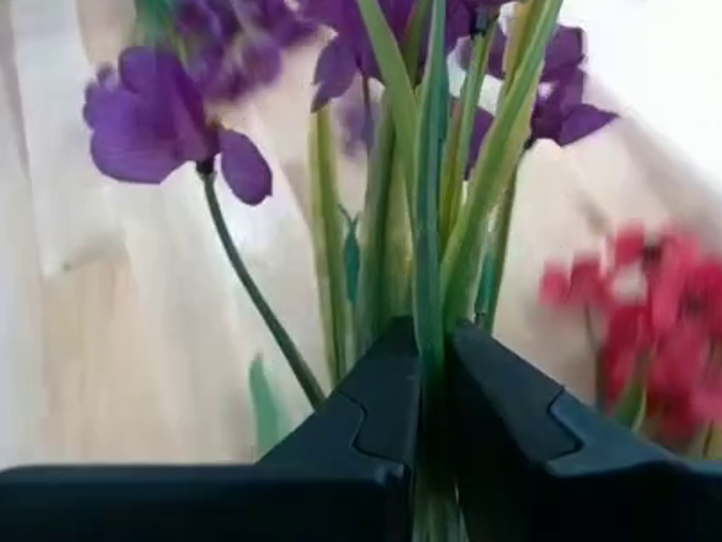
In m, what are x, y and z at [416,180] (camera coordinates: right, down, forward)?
(0.010, -0.016, 0.102)

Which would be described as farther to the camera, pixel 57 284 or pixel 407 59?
pixel 57 284

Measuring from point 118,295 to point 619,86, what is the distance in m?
0.282

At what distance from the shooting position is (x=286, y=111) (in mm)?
328

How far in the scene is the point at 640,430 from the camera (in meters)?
0.204

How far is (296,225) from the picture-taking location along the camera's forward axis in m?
0.290

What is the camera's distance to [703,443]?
18.9 cm

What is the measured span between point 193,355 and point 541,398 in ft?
0.707

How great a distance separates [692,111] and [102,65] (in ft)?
1.145

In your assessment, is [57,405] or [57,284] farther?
[57,284]

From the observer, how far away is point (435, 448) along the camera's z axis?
0.090 m

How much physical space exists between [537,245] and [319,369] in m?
0.115

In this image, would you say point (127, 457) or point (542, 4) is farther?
point (127, 457)

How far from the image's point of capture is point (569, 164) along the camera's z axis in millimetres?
286

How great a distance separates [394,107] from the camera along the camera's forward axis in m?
0.102

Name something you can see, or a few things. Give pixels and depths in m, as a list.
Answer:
- purple flowers [426,318]: 0.097 m

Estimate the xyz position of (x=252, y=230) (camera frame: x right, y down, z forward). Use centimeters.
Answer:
(-5.4, -2.0, 29.1)

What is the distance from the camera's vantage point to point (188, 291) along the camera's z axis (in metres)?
0.279
